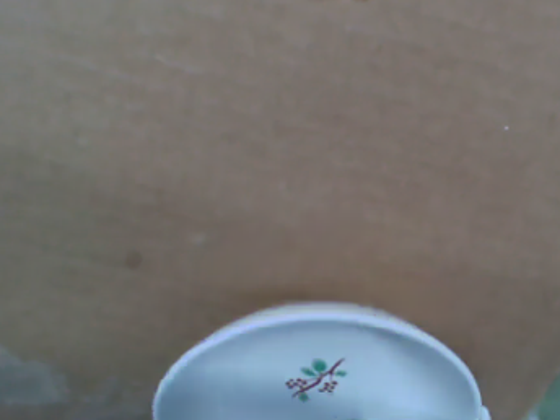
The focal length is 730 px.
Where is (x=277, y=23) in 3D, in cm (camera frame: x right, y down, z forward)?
(0.0, -4.5, 18.1)

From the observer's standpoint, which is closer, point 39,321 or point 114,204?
point 114,204

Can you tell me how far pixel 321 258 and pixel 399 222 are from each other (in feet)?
0.089

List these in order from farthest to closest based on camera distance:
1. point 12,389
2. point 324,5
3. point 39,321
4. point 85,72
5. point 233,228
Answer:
point 12,389 > point 39,321 > point 233,228 > point 85,72 > point 324,5

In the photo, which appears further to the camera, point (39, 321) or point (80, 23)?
point (39, 321)

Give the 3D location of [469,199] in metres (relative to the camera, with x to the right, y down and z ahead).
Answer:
(0.053, -0.003, 0.204)

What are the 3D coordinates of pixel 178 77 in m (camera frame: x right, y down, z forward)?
(-0.026, -0.034, 0.194)

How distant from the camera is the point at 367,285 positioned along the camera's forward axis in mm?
226

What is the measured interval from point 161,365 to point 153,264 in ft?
0.149

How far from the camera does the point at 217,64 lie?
19.0cm

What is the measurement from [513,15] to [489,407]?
144mm

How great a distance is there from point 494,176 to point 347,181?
1.60 inches

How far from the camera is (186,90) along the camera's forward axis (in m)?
0.196

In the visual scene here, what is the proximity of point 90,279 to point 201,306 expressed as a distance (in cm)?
3.5

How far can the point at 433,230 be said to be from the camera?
0.694 feet

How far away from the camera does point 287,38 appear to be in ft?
0.601

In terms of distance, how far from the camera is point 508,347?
236 millimetres

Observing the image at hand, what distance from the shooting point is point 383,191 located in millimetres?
206

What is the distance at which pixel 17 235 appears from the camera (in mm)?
233

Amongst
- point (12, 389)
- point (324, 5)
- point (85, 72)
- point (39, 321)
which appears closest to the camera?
point (324, 5)

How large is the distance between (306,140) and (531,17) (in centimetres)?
6.5

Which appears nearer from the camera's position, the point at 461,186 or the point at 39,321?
the point at 461,186

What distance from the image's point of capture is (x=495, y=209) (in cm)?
20.5
